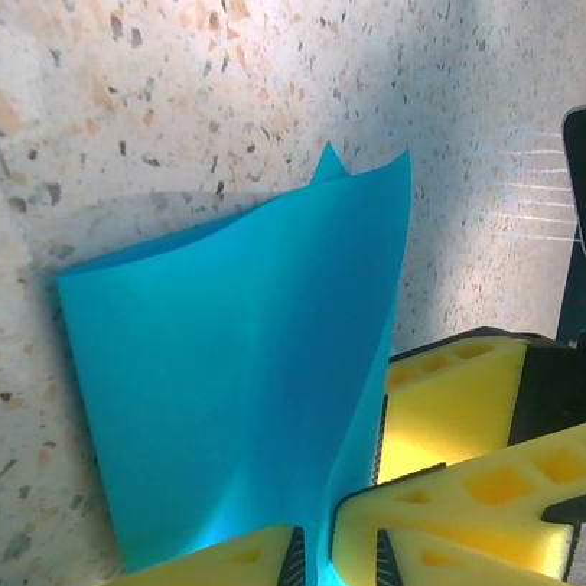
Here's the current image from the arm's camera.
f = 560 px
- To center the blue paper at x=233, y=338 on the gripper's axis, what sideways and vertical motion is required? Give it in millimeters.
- left 18 millimeters, up 31 millimeters
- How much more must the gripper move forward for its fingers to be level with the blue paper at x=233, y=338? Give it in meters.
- 0.017 meters
